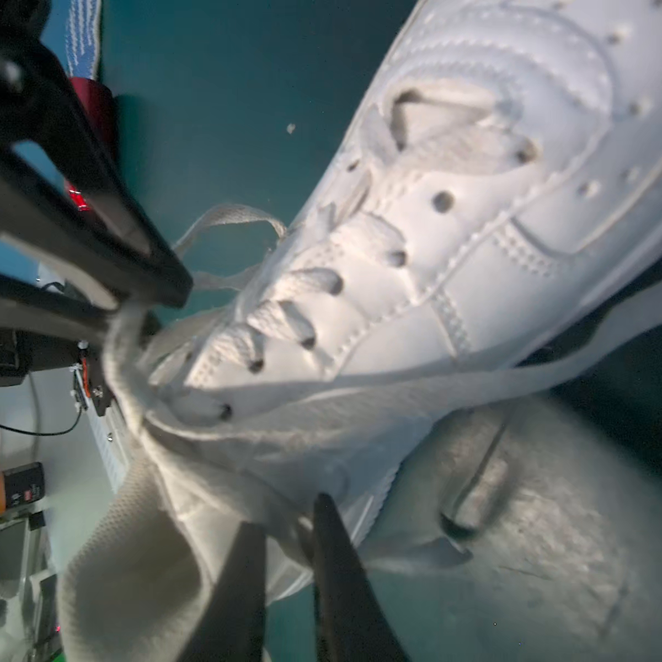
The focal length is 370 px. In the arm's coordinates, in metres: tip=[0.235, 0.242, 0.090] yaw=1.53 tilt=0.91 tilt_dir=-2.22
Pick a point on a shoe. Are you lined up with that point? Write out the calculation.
Shoe: at (554, 129)
Where the gripper would land if it went straight down: (279, 514)
Error right in the image: about 0.056 m
Error up in the image: about 0.077 m
Image right, in the arm's axes = (cos(yaw), sin(yaw)) = (cos(1.53), sin(1.53)) = (0.041, 0.999)
Image up, in the arm's axes = (-sin(yaw), cos(yaw)) = (-0.999, 0.041)
Move = error right * image right + error up * image up = 0.056 * (0.041, 0.999) + 0.077 * (-0.999, 0.041) = (-0.075, 0.059) m
New position = tip + move = (0.235, 0.242) + (-0.075, 0.059) = (0.160, 0.301) m
Distance to move = sqrt((-0.075)^2 + 0.059^2) = 0.095 m
Lined up (within 0.02 m)? 0.095 >= 0.02, so no
